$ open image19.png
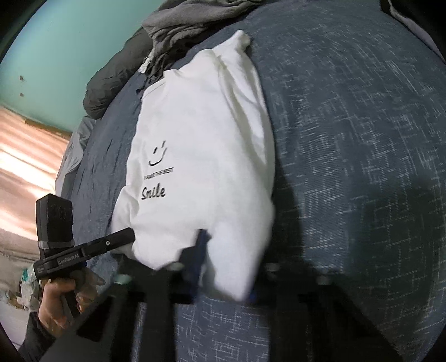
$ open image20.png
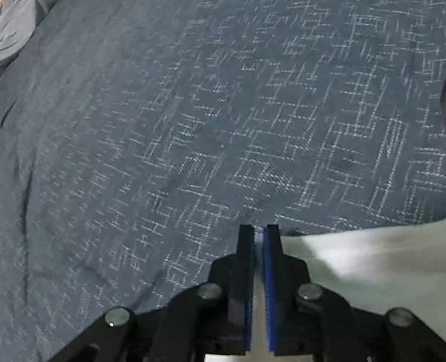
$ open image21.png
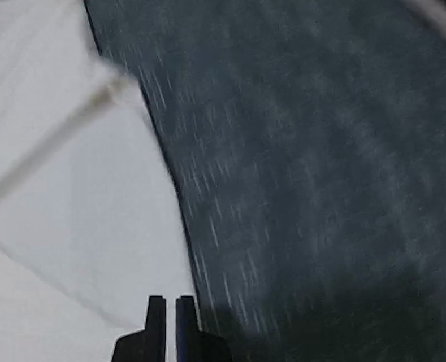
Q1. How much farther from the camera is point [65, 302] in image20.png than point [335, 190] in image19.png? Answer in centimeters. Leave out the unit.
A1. 8.0

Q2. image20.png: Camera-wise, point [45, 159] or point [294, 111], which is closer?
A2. point [294, 111]

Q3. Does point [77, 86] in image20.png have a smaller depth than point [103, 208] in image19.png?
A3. Yes

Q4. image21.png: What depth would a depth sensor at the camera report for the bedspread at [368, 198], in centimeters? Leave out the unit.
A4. 15.4

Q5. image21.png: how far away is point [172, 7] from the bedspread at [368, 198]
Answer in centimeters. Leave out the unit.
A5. 20.3

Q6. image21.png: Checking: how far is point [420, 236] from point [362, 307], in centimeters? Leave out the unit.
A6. 4.6

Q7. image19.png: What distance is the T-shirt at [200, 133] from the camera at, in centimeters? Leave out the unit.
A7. 13.5

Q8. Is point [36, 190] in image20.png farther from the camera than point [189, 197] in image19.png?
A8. Yes

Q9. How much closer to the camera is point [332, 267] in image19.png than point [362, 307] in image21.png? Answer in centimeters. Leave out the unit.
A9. 5.8

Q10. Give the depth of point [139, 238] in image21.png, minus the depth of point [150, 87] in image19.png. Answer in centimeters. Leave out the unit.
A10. -9.8

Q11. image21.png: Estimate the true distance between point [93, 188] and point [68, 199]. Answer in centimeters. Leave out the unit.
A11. 1.4

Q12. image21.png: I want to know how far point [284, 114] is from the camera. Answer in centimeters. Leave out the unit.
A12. 18.4

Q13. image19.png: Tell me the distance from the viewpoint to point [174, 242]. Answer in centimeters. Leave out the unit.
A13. 12.4

